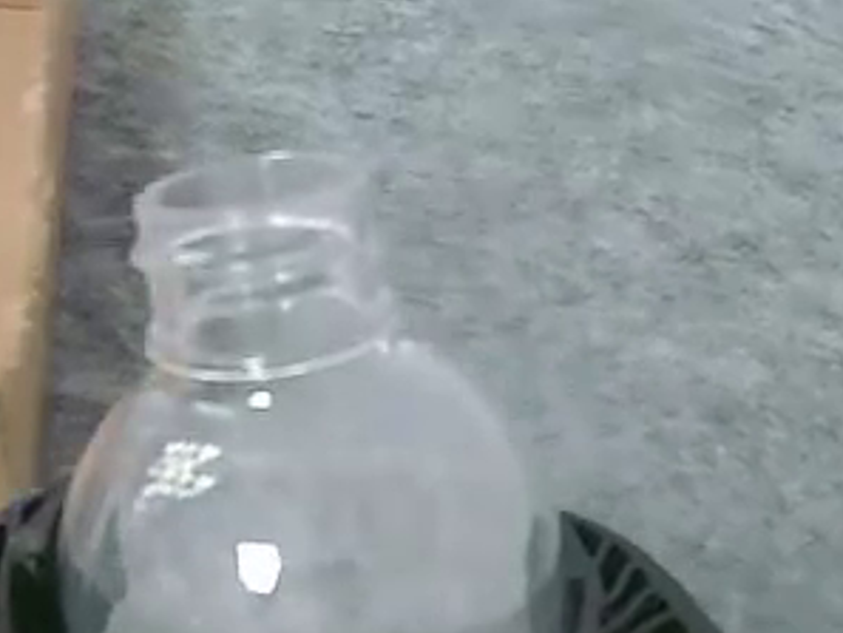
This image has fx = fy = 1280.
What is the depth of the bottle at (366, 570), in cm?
11.7
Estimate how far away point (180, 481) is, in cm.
11.2
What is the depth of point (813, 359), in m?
0.278
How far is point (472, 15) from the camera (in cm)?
33.3
